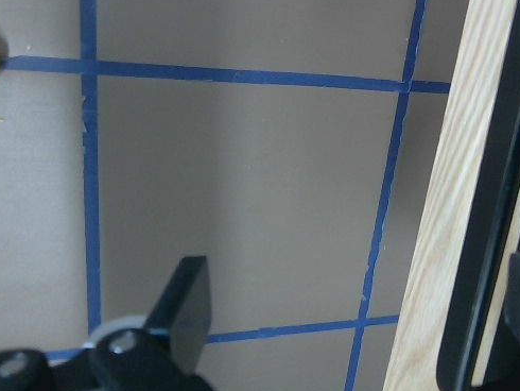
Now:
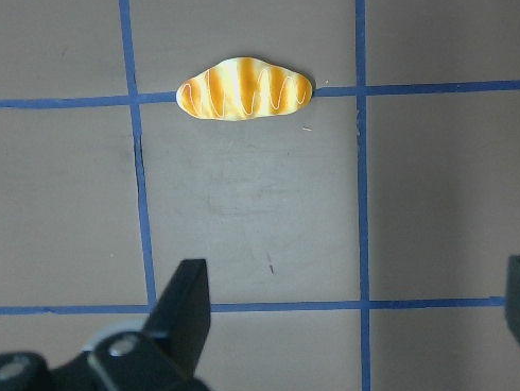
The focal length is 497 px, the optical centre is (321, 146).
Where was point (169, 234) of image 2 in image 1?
out of view
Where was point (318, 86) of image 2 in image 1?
[14, 53]
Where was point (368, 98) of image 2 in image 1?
[101, 79]
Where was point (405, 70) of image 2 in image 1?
[160, 44]
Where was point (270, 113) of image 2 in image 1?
out of view
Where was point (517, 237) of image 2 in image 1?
[296, 262]
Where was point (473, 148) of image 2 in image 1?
[251, 156]
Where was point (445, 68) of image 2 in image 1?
[219, 47]
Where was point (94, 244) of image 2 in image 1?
out of view
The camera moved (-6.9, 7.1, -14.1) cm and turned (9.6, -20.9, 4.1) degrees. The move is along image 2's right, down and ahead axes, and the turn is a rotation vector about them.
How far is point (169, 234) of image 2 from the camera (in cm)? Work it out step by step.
In image 1: out of view, so can't triangulate
Estimated depth ≈ 54.9 cm
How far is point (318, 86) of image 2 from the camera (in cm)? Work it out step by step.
In image 1: (14, 53)
Lens distortion: small
With the camera's turn undone = (14, 53) rotated by (-9.6, 20.9, -4.1) degrees = (226, 158)
Disparity in x = 226 - 318 = -92 px
Pixels from centre = 226 - 321 = -95 px
Depth = (focal length × move right - pixels from centre × move ahead) / disparity = (497 × (-6.9) - (-95) × (-14.1)) / (-92) = (-3429.3 - 1339.5) / (-92) = -4768.8 / (-92) = 51.8 cm
